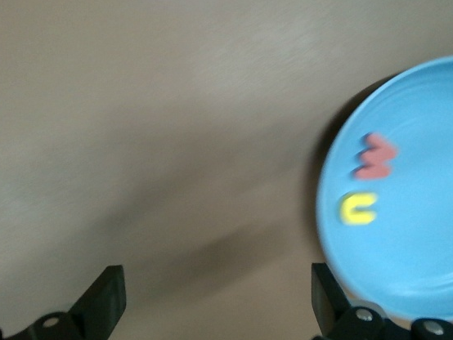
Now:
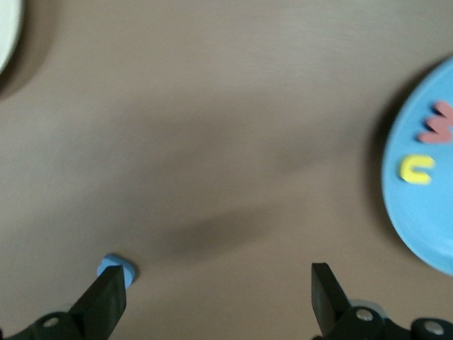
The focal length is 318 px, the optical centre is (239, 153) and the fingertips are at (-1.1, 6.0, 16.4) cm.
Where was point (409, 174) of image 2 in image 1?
[350, 215]
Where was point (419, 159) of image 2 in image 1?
[359, 198]
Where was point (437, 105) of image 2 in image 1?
[370, 137]
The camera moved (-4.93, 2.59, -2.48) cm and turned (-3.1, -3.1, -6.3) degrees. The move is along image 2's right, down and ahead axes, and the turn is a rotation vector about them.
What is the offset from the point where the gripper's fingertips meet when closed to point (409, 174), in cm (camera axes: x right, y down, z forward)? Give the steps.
Match in image 1: (350, 215)
Lens distortion: small
Without the rotation = (350, 215) rotated by (3.1, 3.1, 6.3) degrees = (362, 211)
Disparity in x = 362 - 409 = -47 px
Pixels from centre = 362 - 239 = 123 px
Depth = (focal length * move right - pixels from centre * move ahead) / disparity = (318 * (-4.93) - 123 * (-2.48)) / (-47) = (-1567.74 - (-305.04)) / (-47) = -1262.7 / (-47) = 26.9 cm
Right of the camera = (x - centre x) * depth / focal length = (409 - 239) * 26.9 / 318 = 14.4 cm
Down from the camera = (y - centre y) * depth / focal length = (174 - 153) * 26.9 / 318 = 1.8 cm
Offset = (right, down, depth) - fingertips = (14.4, 1.8, 26.9) - (-1.1, 6.0, 16.4) = (15.5, -4.2, 10.5) cm
Would the fingertips close on that exact spot? no
